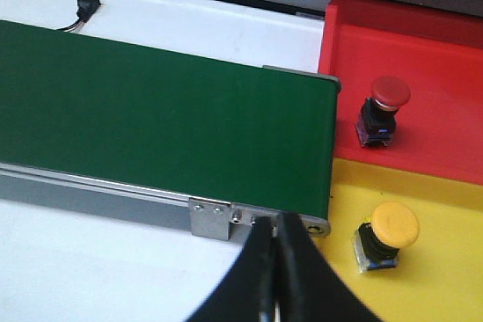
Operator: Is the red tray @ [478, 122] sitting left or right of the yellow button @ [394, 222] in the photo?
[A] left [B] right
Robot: [B]
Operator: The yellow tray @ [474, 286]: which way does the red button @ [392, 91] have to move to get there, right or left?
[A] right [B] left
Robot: [A]
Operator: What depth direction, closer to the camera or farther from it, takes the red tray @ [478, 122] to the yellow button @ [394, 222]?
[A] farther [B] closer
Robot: [B]
